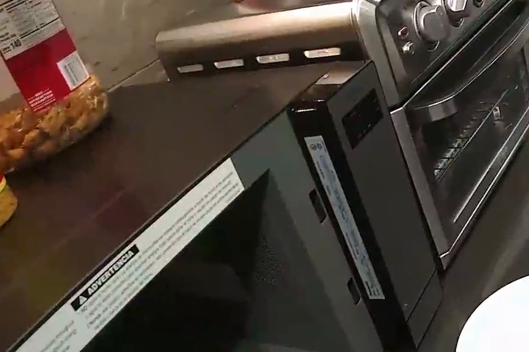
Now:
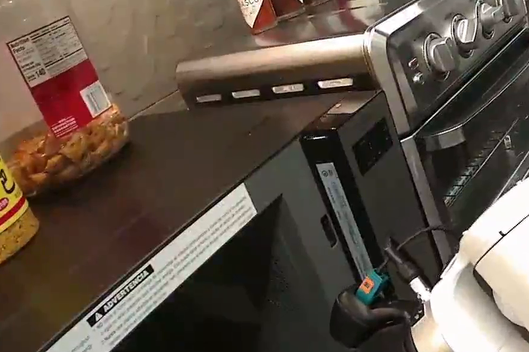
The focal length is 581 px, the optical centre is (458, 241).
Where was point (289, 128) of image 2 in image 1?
[275, 100]
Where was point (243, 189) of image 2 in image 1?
[229, 164]
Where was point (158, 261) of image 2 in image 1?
[143, 240]
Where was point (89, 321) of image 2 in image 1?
[73, 304]
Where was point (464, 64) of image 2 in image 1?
[454, 34]
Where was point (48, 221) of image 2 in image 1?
[28, 198]
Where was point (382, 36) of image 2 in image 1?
[370, 3]
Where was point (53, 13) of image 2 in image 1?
out of view
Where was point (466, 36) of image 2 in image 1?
[456, 4]
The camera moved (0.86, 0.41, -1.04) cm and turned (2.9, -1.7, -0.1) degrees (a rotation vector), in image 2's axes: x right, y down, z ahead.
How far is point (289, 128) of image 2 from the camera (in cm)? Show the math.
Same point in image 1: (275, 100)
Lens distortion: small
Corrected for the turn = (275, 100) rotated by (-2.9, 1.7, 0.1) degrees = (296, 132)
Disparity in x = 296 − 289 = 7 px, too small to triangulate
Estimated depth ≈ 50.4 cm
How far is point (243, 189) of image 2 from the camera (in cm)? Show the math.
Same point in image 1: (229, 164)
Lens distortion: small
Corrected for the turn = (229, 164) rotated by (-2.9, 1.7, 0.1) degrees = (250, 194)
Disparity in x = 250 − 243 = 7 px, too small to triangulate
Estimated depth ≈ 43.0 cm
